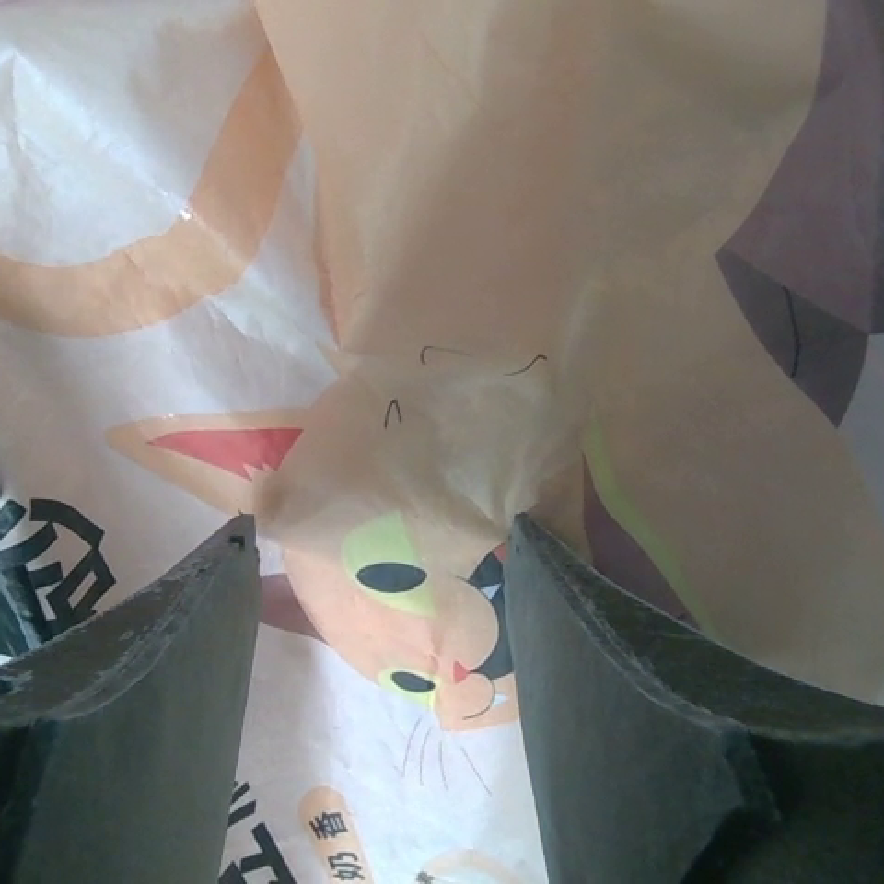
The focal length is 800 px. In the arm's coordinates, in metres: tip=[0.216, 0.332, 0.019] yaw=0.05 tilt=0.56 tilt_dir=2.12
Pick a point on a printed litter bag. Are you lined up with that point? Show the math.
Printed litter bag: pixel (680, 275)
Spot straight below the gripper: (383, 532)
Error right in the image ~ 0.046 m
Error up in the image ~ 0.052 m
Image right, in the arm's axes = (cos(yaw), sin(yaw)) = (cos(0.05), sin(0.05)) = (0.999, 0.050)
Image up, in the arm's axes = (-sin(yaw), cos(yaw)) = (-0.050, 0.999)
Move = error right * image right + error up * image up = 0.046 * (0.999, 0.050) + 0.052 * (-0.050, 0.999) = (0.043, 0.054) m
Target = tip + move = (0.216, 0.332) + (0.043, 0.054) = (0.259, 0.386) m
Distance to move = sqrt(0.043**2 + 0.054**2) = 0.069 m
Lined up (within 0.02 m)? 0.069 >= 0.02, so no
